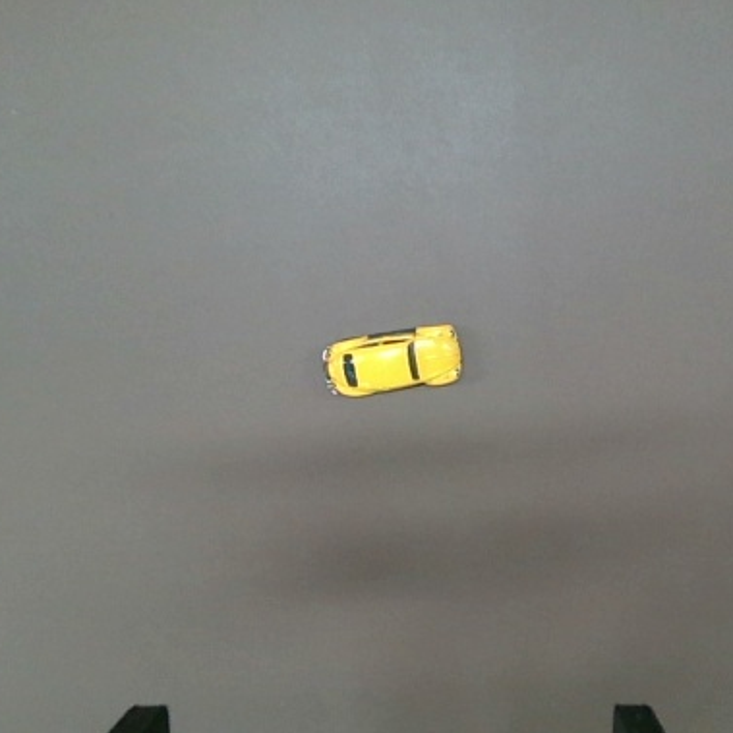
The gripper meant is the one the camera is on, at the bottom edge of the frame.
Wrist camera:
left/right shift for the yellow beetle car: 3.6 cm to the left
wrist cam up-down from the gripper axis to the yellow beetle car: 8.0 cm up
distance from camera to the yellow beetle car: 58.0 cm
